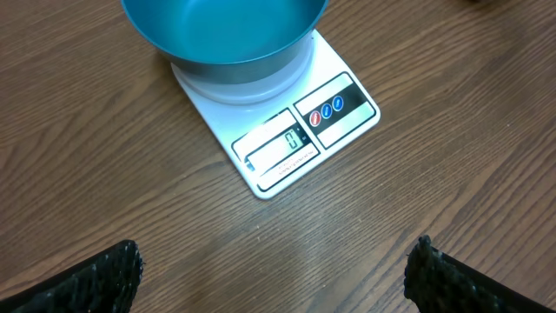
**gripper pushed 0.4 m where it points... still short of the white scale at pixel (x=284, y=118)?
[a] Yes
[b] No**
[b] No

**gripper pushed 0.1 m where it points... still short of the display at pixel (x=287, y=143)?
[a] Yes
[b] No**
[a] Yes

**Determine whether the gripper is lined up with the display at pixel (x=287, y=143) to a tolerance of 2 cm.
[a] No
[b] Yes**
[a] No

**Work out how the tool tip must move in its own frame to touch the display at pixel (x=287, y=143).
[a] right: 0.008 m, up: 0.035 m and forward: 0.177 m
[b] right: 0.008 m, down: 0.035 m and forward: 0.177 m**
[b] right: 0.008 m, down: 0.035 m and forward: 0.177 m

